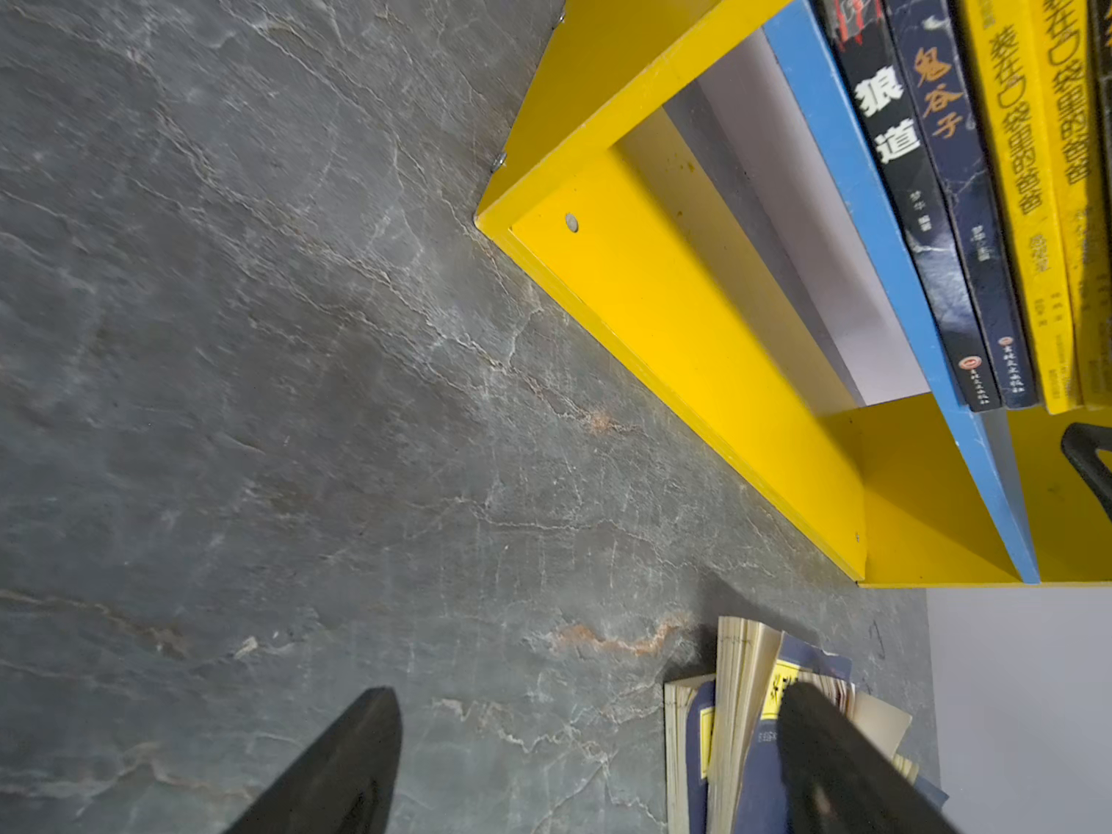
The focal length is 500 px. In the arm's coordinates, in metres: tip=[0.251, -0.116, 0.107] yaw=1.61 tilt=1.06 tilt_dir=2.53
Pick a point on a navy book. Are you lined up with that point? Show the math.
Navy book: pixel (936, 59)
Where the gripper would land if lowered vertically: (349, 674)
Offset right in the image ≈ 0.072 m
Offset up in the image ≈ 0.158 m
Image right, in the arm's axes = (cos(yaw), sin(yaw)) = (cos(1.61), sin(1.61)) = (-0.039, 0.999)
Image up, in the arm's axes = (-sin(yaw), cos(yaw)) = (-0.999, -0.039)
Move = offset right * image right + offset up * image up = 0.072 * (-0.039, 0.999) + 0.158 * (-0.999, -0.039) = (-0.161, 0.066) m
New position = tip + move = (0.251, -0.116) + (-0.161, 0.066) = (0.090, -0.050) m
Distance to move = sqrt((-0.161)^2 + 0.066^2) = 0.174 m
Lined up (within 0.02 m)? 0.174 >= 0.02, so no
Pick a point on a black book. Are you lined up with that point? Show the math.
Black book: pixel (926, 222)
Where the gripper would land if lowered vertically: (349, 674)
Offset right in the image ≈ 0.121 m
Offset up in the image ≈ 0.142 m
Image right, in the arm's axes = (cos(yaw), sin(yaw)) = (cos(1.61), sin(1.61)) = (-0.039, 0.999)
Image up, in the arm's axes = (-sin(yaw), cos(yaw)) = (-0.999, -0.039)
Move = offset right * image right + offset up * image up = 0.121 * (-0.039, 0.999) + 0.142 * (-0.999, -0.039) = (-0.147, 0.115) m
New position = tip + move = (0.251, -0.116) + (-0.147, 0.115) = (0.104, -0.001) m
Distance to move = sqrt((-0.147)^2 + 0.115^2) = 0.187 m
Lined up (within 0.02 m)? 0.187 >= 0.02, so no
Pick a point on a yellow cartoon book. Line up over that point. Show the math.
Yellow cartoon book: pixel (990, 34)
Where the gripper would land if lowered vertically: (349, 674)
Offset right in the image ≈ 0.070 m
Offset up in the image ≈ 0.155 m
Image right, in the arm's axes = (cos(yaw), sin(yaw)) = (cos(1.61), sin(1.61)) = (-0.039, 0.999)
Image up, in the arm's axes = (-sin(yaw), cos(yaw)) = (-0.999, -0.039)
Move = offset right * image right + offset up * image up = 0.070 * (-0.039, 0.999) + 0.155 * (-0.999, -0.039) = (-0.158, 0.064) m
New position = tip + move = (0.251, -0.116) + (-0.158, 0.064) = (0.093, -0.052) m
Distance to move = sqrt((-0.158)^2 + 0.064^2) = 0.170 m
Already lined up (within 0.02 m)? 0.170 >= 0.02, so no
